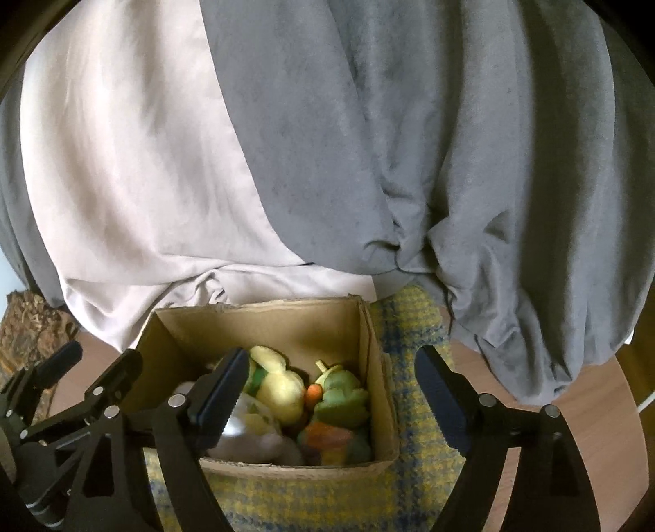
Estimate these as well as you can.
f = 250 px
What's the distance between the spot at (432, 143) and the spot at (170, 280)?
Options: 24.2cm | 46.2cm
46.2cm
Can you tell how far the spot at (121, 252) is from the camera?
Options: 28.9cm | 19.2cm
28.9cm
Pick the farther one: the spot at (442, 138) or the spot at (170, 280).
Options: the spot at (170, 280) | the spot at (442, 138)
the spot at (170, 280)
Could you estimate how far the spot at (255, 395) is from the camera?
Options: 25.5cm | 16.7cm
25.5cm
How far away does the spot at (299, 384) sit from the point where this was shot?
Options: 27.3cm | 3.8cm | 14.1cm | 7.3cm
27.3cm
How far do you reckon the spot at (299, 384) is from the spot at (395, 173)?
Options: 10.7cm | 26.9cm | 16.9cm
26.9cm
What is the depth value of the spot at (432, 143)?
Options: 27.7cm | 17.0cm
27.7cm
